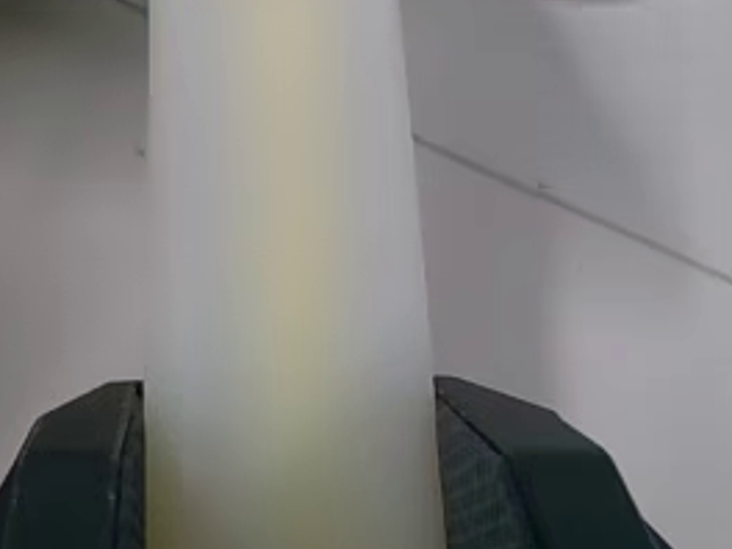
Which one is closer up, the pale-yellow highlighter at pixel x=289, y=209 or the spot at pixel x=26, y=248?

The pale-yellow highlighter at pixel x=289, y=209.

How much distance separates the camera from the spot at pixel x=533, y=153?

260 millimeters.

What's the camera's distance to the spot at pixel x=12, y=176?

216 millimeters.

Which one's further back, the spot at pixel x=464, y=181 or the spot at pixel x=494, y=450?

The spot at pixel x=464, y=181.

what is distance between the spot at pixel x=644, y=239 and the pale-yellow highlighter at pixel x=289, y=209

171 millimeters.

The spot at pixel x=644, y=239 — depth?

254 millimeters.

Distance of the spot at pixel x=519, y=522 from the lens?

73 millimeters.

